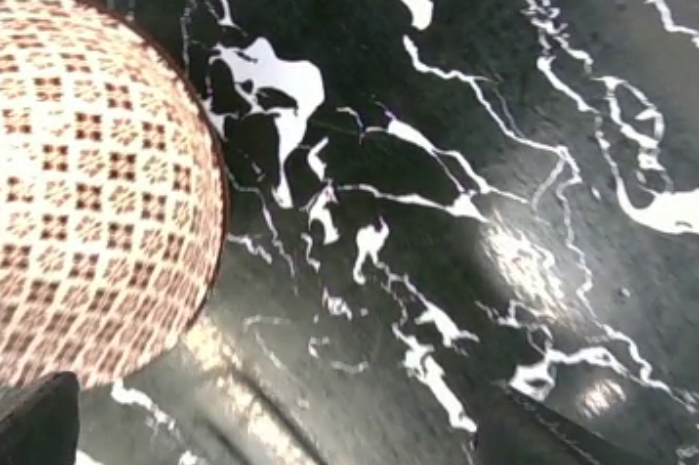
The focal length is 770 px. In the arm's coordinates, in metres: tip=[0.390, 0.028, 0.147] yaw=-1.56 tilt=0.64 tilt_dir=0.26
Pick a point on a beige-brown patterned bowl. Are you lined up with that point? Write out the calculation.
Beige-brown patterned bowl: at (34, 188)
Where the gripper would land if it went straight down: (341, 265)
Error right in the image ~ -0.074 m
Error up in the image ~ 0.035 m
Image right, in the arm's axes = (cos(yaw), sin(yaw)) = (cos(-1.56), sin(-1.56)) = (0.011, -1.000)
Image up, in the arm's axes = (-sin(yaw), cos(yaw)) = (1.000, 0.011)
Move = error right * image right + error up * image up = -0.074 * (0.011, -1.000) + 0.035 * (1.000, 0.011) = (0.034, 0.074) m
Target = tip + move = (0.390, 0.028) + (0.034, 0.074) = (0.424, 0.102) m
Length of the move = sqrt(0.034**2 + 0.074**2) = 0.081 m
Lined up (within 0.02 m)? 0.081 >= 0.02, so no
